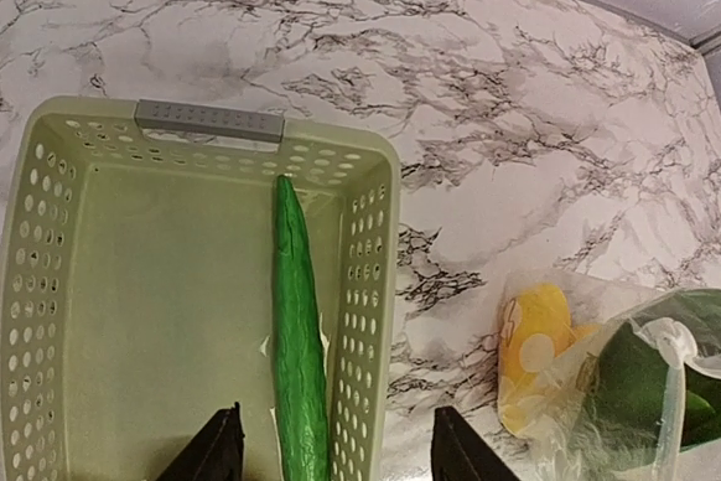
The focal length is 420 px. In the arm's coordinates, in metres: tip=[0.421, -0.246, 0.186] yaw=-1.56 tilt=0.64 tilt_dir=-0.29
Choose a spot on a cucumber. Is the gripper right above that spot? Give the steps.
Cucumber: pixel (297, 357)
Going straight down, the gripper lands at: (281, 342)
Gap right in the image: about 0.010 m
Gap up in the image: about -0.009 m
Image right, in the arm's axes = (cos(yaw), sin(yaw)) = (cos(-1.56), sin(-1.56)) = (0.011, -1.000)
Image up, in the arm's axes = (-sin(yaw), cos(yaw)) = (1.000, 0.011)
Move = gap right * image right + gap up * image up = 0.010 * (0.011, -1.000) + (-0.009) * (1.000, 0.011) = (-0.009, -0.010) m
Target = tip + move = (0.421, -0.246) + (-0.009, -0.010) = (0.412, -0.256) m
Length of the move = sqrt((-0.009)^2 + (-0.010)^2) = 0.013 m
Lined up (within 0.02 m)? 0.013 < 0.02, so yes
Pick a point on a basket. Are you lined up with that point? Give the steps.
Basket: pixel (135, 284)
Going straight down, the gripper lands at: (281, 342)
Gap right in the image: about -0.098 m
Gap up in the image: about 0.035 m
Image right, in the arm's axes = (cos(yaw), sin(yaw)) = (cos(-1.56), sin(-1.56)) = (0.011, -1.000)
Image up, in the arm's axes = (-sin(yaw), cos(yaw)) = (1.000, 0.011)
Move = gap right * image right + gap up * image up = -0.098 * (0.011, -1.000) + 0.035 * (1.000, 0.011) = (0.034, 0.098) m
Target = tip + move = (0.421, -0.246) + (0.034, 0.098) = (0.455, -0.148) m
Length of the move = sqrt(0.034^2 + 0.098^2) = 0.104 m
Lined up (within 0.02 m)? 0.104 >= 0.02, so no
